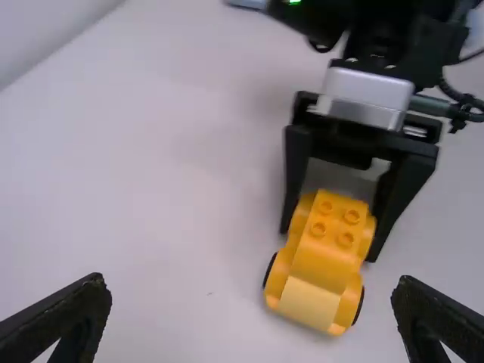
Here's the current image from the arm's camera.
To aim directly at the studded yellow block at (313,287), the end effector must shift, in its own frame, down.
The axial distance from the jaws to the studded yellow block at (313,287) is 6 centimeters.
